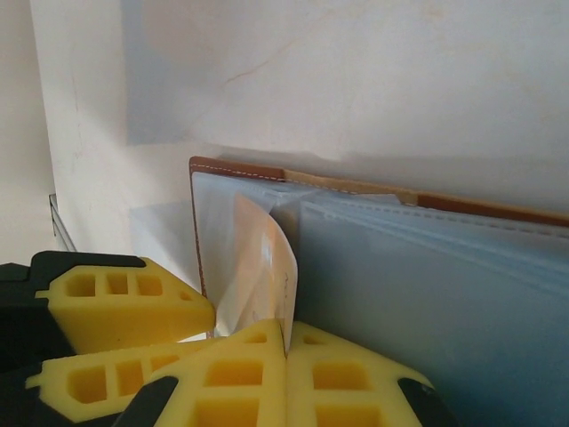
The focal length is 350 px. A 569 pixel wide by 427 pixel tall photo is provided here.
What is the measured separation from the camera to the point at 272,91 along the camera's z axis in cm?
10.8

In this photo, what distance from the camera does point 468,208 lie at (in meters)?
0.068

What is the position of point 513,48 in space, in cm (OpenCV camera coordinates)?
(3.9, -2.8, 5.9)

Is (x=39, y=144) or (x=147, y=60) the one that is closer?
(x=147, y=60)

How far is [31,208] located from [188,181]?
0.526 meters

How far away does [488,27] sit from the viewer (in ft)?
0.200

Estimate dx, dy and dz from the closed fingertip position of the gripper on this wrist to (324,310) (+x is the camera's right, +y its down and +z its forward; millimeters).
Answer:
(10, -6, 5)

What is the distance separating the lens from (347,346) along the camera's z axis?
0.075 m

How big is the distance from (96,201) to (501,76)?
1.094 ft

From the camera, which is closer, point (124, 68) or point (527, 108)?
point (527, 108)

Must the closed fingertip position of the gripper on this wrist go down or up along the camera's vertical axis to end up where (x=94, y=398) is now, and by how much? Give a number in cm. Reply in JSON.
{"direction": "down", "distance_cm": 2.4}

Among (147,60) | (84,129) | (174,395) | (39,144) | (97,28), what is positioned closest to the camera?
(174,395)

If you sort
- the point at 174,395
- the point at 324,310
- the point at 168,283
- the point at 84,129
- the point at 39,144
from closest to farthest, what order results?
1. the point at 174,395
2. the point at 324,310
3. the point at 168,283
4. the point at 84,129
5. the point at 39,144

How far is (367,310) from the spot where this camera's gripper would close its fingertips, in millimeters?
23

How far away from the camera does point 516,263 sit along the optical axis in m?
0.060

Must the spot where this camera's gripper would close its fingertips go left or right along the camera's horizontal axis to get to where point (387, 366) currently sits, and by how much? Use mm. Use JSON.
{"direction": "right", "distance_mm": 19}

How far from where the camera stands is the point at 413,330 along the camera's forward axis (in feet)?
0.258

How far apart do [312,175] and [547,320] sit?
6.2 cm

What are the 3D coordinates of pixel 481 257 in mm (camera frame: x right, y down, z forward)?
(37, 8, 64)

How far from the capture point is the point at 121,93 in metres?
0.216

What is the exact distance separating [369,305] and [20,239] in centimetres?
65.4

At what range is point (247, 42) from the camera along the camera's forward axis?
113 millimetres

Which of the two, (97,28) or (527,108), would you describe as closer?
(527,108)

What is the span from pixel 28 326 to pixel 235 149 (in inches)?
3.63

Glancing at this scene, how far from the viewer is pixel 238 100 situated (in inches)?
4.79

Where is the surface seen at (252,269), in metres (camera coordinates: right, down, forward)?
(-0.010, 0.019, 0.120)
